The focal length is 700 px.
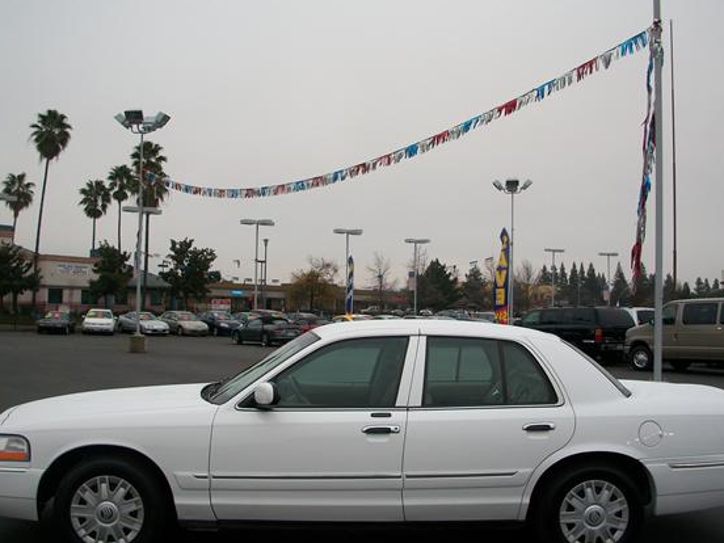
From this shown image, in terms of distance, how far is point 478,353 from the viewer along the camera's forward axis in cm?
472

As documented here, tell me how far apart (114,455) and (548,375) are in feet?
9.41

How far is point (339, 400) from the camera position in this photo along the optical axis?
4.56 meters

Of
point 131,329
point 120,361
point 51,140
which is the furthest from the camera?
point 51,140

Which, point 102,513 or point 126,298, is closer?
point 102,513

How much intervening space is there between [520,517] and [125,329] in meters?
40.1

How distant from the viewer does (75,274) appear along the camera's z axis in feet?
206

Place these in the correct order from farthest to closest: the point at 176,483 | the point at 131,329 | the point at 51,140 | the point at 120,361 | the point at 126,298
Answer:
the point at 126,298 → the point at 51,140 → the point at 131,329 → the point at 120,361 → the point at 176,483

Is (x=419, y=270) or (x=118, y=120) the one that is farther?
(x=419, y=270)

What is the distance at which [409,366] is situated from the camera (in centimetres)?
459

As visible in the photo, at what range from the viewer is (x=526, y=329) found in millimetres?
5066

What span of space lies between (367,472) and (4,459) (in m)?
2.31

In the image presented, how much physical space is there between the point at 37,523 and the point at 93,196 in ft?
211

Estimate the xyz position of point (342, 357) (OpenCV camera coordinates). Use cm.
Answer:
(-13, 58, 473)

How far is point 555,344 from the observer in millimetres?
4830

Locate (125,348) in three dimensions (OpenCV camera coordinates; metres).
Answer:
(-9.08, 2.95, 26.68)

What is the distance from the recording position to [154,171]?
170 ft

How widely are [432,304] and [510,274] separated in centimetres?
4268

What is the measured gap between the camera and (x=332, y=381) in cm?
467

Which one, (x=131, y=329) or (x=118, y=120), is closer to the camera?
(x=118, y=120)

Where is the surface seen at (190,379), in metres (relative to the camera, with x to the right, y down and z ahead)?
(-3.68, 2.33, 14.96)

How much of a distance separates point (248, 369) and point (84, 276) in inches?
2485

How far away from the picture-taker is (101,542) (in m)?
4.34
